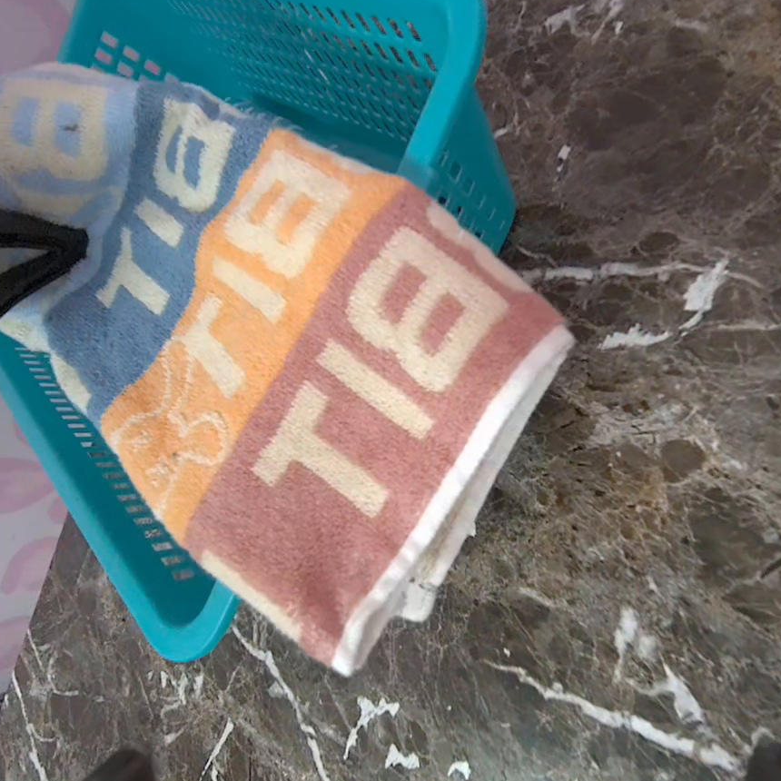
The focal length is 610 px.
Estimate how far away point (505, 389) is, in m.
0.192
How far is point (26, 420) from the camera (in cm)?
34.6
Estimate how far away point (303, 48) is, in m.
0.315
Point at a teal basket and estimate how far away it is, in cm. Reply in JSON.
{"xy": [338, 39], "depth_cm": 28.3}
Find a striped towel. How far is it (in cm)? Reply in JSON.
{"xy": [308, 357], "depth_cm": 21.5}
